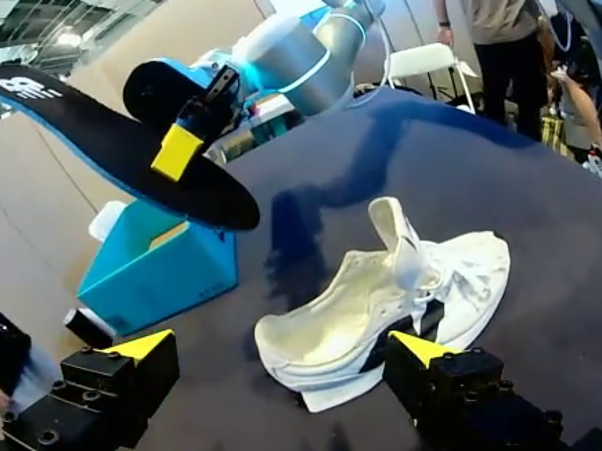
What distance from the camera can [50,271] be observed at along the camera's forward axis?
1.36m

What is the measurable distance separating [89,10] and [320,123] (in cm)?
599.2

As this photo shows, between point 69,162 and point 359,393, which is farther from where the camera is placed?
point 69,162

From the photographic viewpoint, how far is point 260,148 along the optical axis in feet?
3.33

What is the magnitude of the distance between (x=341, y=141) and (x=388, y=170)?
246 mm

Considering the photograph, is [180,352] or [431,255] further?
[180,352]

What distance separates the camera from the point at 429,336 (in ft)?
0.80

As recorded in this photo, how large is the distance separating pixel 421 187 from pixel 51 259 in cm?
209.6

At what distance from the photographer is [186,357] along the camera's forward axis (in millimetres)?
405

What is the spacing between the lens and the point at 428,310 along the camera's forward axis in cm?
24.4

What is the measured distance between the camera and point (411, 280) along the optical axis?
0.702 ft

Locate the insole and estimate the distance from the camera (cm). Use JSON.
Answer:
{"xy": [122, 141], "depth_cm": 16.4}

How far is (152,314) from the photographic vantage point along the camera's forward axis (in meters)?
0.49

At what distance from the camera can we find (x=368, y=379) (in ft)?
0.85

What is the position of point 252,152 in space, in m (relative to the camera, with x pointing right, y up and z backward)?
(-0.172, 0.260, -1.016)

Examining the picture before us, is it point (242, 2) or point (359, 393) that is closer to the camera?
point (359, 393)

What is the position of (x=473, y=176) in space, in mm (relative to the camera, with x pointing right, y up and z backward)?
(302, 85, -442)

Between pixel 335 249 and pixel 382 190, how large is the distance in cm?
15.5
